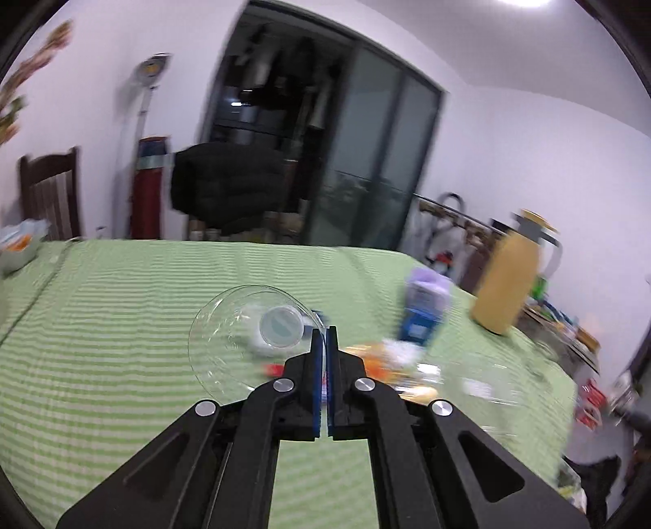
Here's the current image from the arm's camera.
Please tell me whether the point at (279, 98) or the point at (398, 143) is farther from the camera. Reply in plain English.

The point at (279, 98) is further.

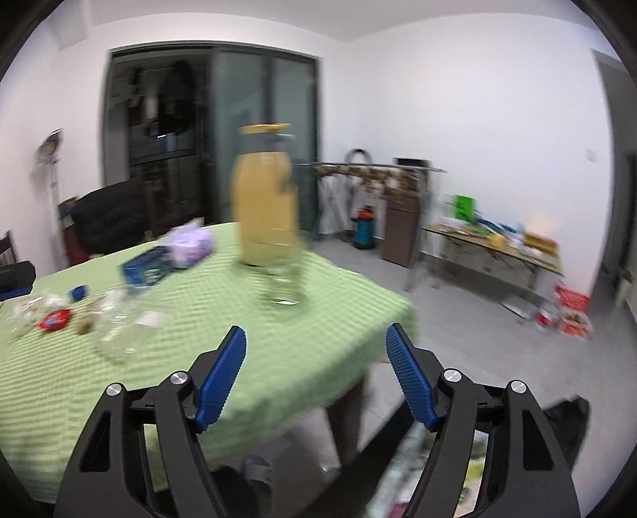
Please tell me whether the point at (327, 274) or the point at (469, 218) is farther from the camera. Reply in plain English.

The point at (469, 218) is further.

